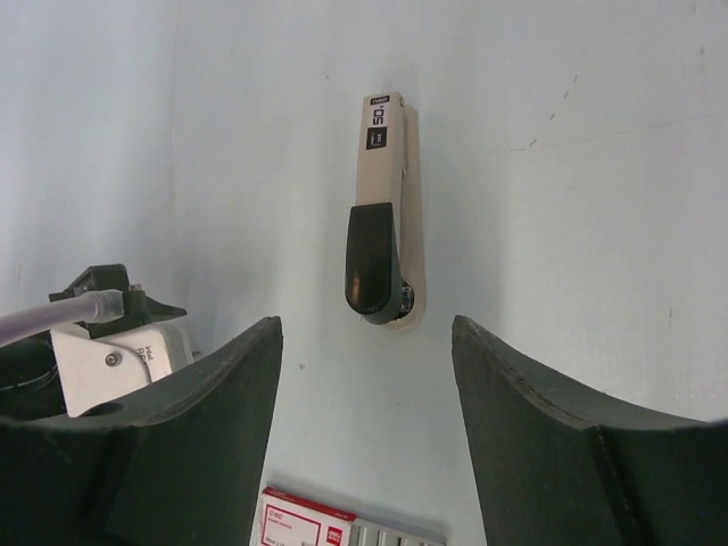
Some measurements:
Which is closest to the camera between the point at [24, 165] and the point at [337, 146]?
The point at [337, 146]
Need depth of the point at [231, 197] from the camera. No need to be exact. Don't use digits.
Thirty-five centimetres
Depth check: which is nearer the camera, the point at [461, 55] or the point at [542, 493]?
The point at [542, 493]
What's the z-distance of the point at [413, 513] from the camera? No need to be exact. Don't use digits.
Twenty-seven centimetres
